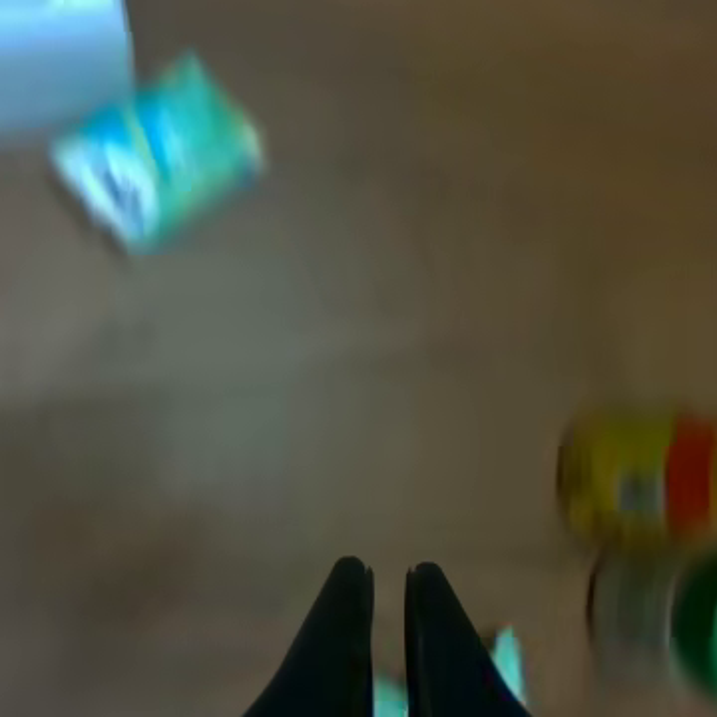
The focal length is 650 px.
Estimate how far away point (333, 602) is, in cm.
7.7
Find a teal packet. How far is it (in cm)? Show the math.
Location: (164, 152)
Edge pixels: (87, 210), (231, 103)
Span in the image = √((231 − 87)² + (210 − 103)²) = 179 px
Actual span ≈ 7.8 cm
Depth = focal length × actual span ÷ span in the image = 650 × 7.8 ÷ 179 = 28.3 cm
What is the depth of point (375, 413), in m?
0.315
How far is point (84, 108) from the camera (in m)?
0.260
